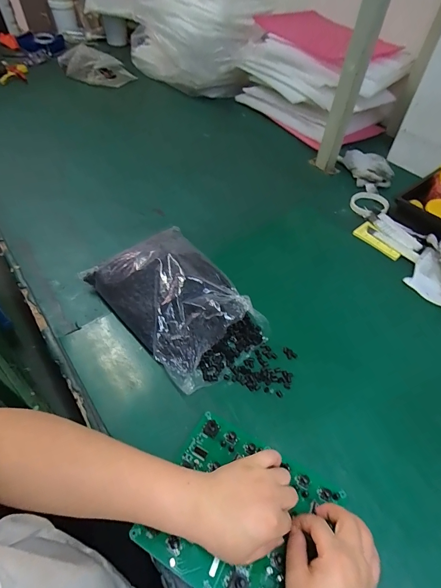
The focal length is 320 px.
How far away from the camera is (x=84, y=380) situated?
0.497 m

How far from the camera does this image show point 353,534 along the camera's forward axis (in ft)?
1.044

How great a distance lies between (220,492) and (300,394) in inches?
8.24

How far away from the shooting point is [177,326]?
0.485m

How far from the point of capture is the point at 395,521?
39.0 centimetres

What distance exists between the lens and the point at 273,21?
1101 millimetres

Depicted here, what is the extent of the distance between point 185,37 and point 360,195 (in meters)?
0.800

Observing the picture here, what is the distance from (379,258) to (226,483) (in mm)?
560

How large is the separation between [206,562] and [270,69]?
4.049 ft

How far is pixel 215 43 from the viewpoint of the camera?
3.333ft

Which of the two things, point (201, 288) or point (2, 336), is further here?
point (2, 336)

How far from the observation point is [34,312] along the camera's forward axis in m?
0.568

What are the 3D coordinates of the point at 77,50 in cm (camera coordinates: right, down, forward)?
(-58.0, -98.9, 130.8)

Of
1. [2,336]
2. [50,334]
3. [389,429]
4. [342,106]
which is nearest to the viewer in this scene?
[389,429]

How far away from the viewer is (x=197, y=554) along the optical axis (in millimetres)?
336

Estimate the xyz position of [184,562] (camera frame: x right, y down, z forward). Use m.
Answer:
(-0.037, 0.275, 0.330)

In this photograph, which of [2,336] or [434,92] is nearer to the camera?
[434,92]

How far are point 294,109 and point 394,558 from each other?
113.9cm

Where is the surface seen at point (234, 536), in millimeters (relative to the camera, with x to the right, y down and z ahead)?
(12, 223, 296)

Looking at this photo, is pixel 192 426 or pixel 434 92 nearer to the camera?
pixel 192 426

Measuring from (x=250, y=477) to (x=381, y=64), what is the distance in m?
1.057

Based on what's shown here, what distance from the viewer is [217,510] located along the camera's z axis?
0.305 meters

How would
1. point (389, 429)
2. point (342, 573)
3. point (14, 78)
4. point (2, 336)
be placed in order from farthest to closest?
point (14, 78) → point (2, 336) → point (389, 429) → point (342, 573)
